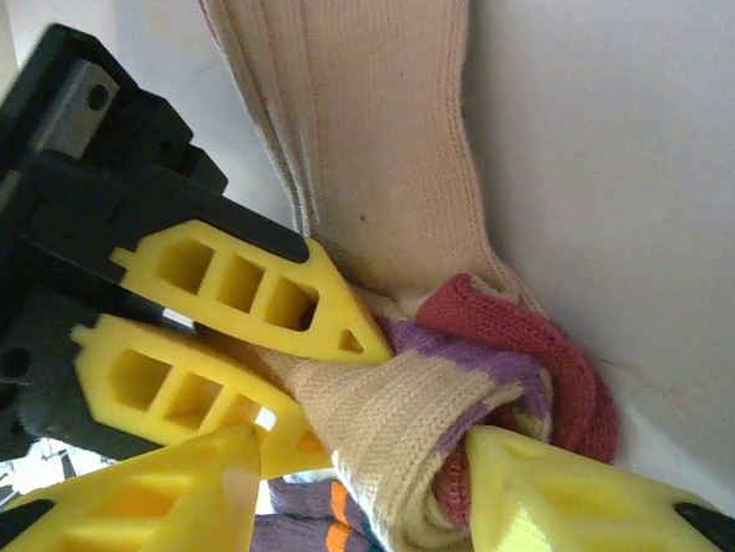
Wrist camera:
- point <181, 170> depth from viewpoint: 142 millimetres
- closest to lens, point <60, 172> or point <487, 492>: point <487, 492>
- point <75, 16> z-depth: 325 millimetres
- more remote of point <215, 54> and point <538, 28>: point <215, 54>
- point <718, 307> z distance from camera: 82 millimetres
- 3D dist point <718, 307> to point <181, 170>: 135 millimetres
